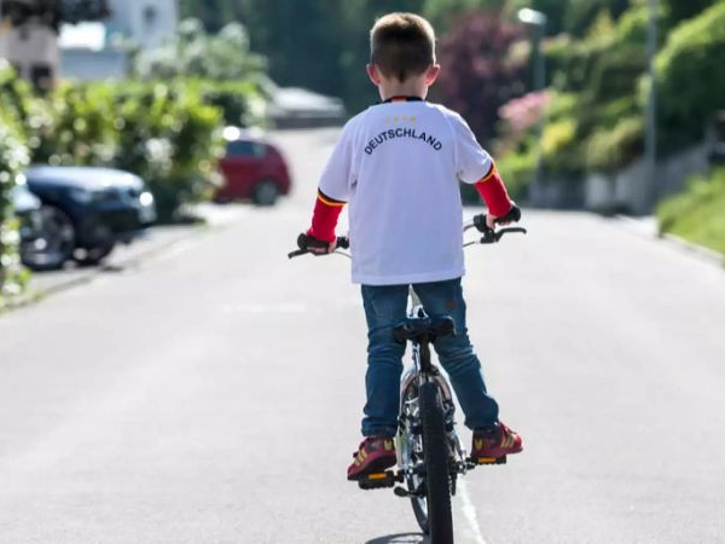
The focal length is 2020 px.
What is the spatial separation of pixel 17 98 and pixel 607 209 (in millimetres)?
22228

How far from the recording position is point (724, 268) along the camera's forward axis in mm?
24438

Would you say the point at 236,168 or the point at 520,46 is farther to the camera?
the point at 520,46

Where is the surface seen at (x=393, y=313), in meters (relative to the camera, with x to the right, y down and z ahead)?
(0.10, 0.14, 6.56)

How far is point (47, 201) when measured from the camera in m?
22.7

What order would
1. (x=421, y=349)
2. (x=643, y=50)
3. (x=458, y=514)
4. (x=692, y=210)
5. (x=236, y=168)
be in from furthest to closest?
(x=643, y=50) > (x=236, y=168) > (x=692, y=210) > (x=458, y=514) > (x=421, y=349)

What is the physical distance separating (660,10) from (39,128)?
32.8 m

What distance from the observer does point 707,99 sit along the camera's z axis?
45529 mm

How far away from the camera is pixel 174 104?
36529 millimetres

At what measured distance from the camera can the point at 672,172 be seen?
1836 inches

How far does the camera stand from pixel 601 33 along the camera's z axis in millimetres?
67472

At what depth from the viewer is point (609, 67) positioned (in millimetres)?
54600

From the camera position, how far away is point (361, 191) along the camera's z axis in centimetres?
654

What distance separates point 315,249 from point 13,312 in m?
11.3

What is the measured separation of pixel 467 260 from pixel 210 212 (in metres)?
18.9

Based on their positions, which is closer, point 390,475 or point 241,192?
point 390,475

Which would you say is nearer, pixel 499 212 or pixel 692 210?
pixel 499 212

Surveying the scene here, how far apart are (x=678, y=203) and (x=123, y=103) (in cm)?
985

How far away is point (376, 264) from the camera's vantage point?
6.49m

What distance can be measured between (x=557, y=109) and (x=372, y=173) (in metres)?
55.3

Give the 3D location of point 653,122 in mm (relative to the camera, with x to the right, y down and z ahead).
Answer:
(5978, -3071, 41428)

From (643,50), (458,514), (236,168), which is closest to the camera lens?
(458,514)

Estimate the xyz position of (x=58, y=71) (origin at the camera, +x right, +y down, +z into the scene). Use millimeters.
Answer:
(-7438, -4897, 49755)
